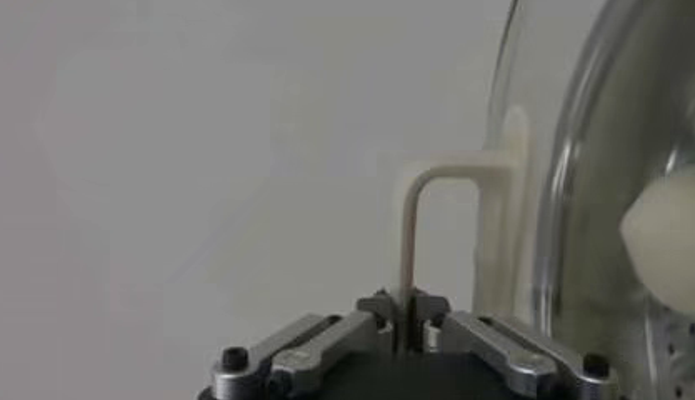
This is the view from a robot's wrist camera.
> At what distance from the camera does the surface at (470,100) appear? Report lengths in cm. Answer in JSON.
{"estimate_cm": 48.8}
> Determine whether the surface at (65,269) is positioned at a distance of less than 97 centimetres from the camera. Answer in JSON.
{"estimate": true}
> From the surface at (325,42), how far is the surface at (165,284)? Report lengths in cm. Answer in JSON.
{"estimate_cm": 26.7}
